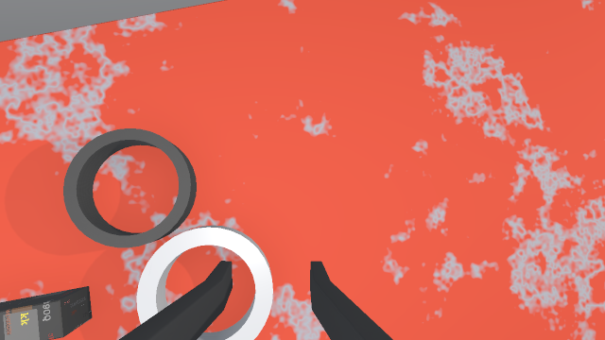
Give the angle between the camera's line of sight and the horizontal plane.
around 80 deg
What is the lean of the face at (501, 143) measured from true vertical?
around 90 deg
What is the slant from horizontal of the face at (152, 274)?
around 0 deg
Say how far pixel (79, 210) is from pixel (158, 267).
around 7cm
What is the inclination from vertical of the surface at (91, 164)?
around 0 deg
